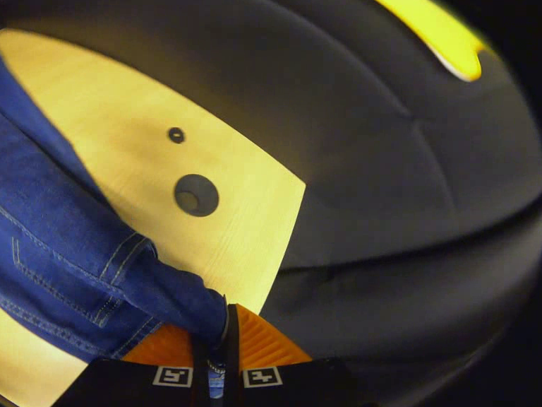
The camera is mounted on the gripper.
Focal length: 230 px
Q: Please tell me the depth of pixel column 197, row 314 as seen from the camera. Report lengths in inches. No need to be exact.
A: 4 in
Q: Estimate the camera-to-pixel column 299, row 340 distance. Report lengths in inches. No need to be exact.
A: 18 in
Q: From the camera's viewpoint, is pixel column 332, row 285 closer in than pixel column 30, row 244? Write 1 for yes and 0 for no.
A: 0
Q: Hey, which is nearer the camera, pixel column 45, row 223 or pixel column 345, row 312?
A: Pixel column 45, row 223
